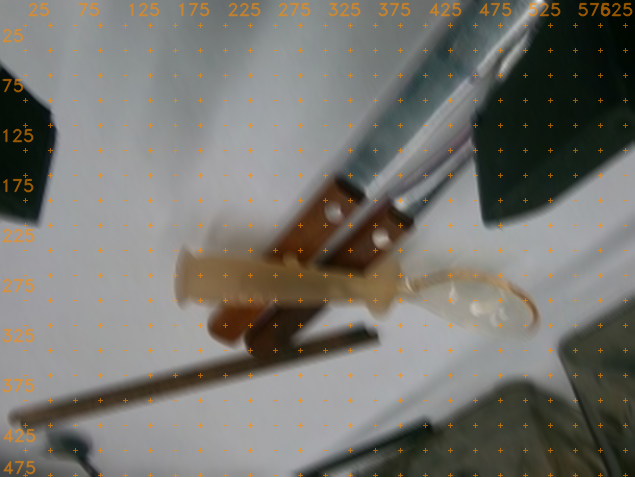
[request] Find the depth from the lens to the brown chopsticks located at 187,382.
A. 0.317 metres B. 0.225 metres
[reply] B
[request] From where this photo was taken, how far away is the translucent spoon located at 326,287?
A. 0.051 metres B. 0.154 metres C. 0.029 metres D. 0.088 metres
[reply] B
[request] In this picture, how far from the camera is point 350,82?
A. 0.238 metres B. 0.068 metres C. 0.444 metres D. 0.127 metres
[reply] D
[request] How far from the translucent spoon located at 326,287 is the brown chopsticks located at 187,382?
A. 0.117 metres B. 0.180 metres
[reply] A
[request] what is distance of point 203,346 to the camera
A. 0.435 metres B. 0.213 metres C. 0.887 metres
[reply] B
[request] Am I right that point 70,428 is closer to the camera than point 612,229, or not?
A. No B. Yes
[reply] A
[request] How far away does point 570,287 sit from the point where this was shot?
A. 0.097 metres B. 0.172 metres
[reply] B
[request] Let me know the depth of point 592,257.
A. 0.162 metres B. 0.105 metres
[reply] A
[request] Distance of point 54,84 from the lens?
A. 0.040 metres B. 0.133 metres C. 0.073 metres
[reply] B
